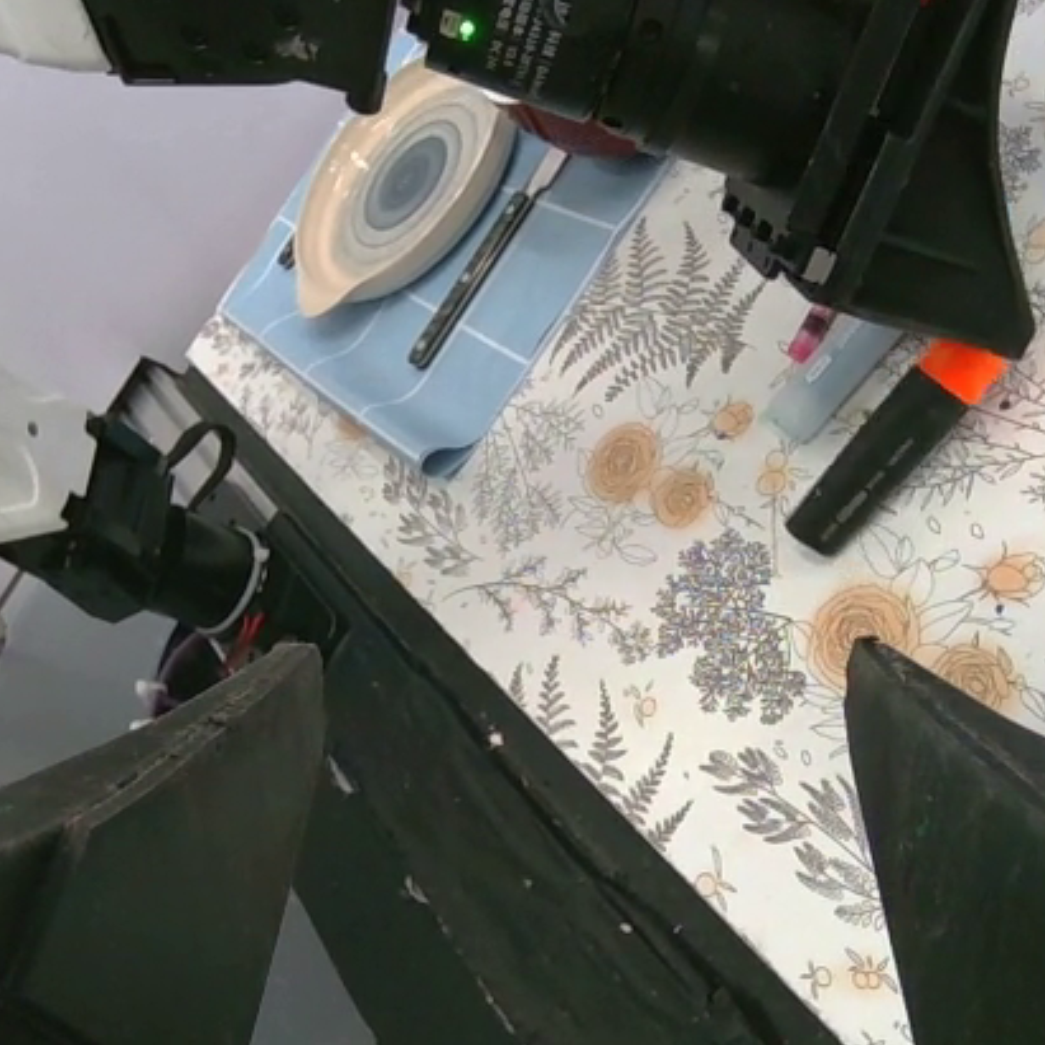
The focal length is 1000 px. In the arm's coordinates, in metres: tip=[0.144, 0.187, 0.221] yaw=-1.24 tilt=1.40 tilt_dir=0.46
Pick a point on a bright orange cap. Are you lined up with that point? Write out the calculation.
Bright orange cap: at (959, 367)
Spot straight below the gripper: (1008, 867)
Gap right in the picture ≈ 0.022 m, ignoring height (the point only appears left of the landing spot because of the viewpoint)
Gap up in the picture ≈ 0.157 m
Picture right, in the arm's axes = (cos(yaw), sin(yaw)) = (cos(-1.24), sin(-1.24)) = (0.325, -0.946)
Picture up, in the arm's axes = (-sin(yaw), cos(yaw)) = (0.946, 0.325)
Move = gap right · picture right + gap up · picture up = 0.022 · (0.325, -0.946) + 0.157 · (0.946, 0.325) = (0.156, 0.030) m
Goal = tip + move = (0.144, 0.187) + (0.156, 0.030) = (0.300, 0.217) m
Distance to move = √(0.156² + 0.030²) = 0.159 m
Lined up (within 0.02 m)? 0.159 ≥ 0.02, so no
